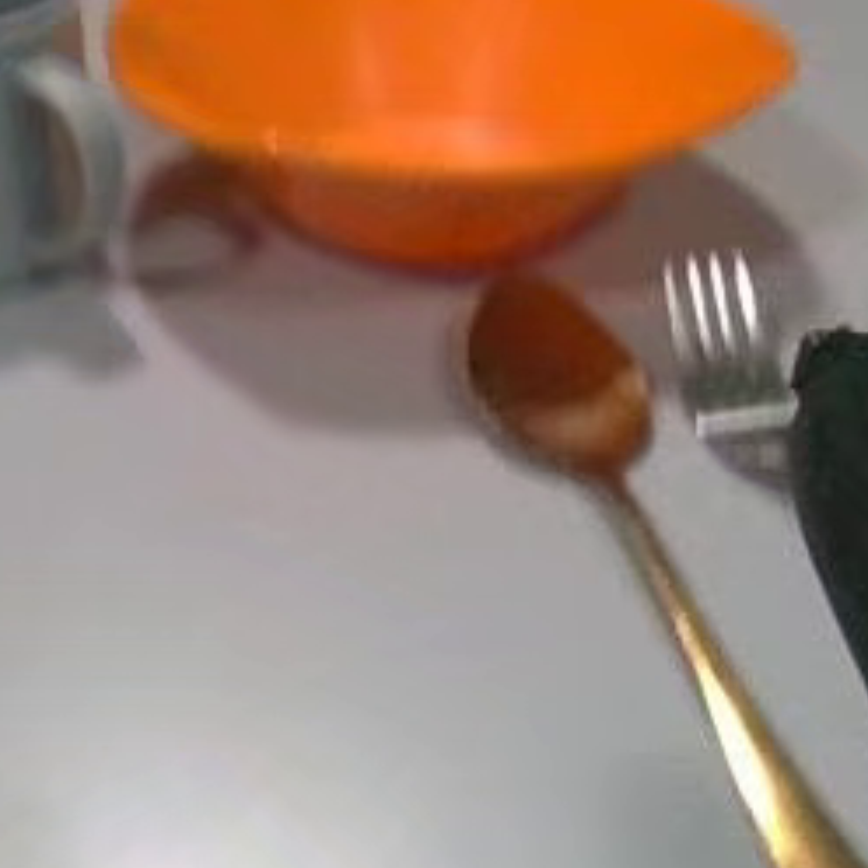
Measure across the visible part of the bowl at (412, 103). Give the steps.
Real span ≈ 16.8 cm
Endpoints: (184, 135), (791, 52)
Span in the image = √((791 - 184)² + (135 - 52)²) = 613 px
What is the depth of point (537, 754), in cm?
25.4
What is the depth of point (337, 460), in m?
0.331
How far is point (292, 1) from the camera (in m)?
0.475
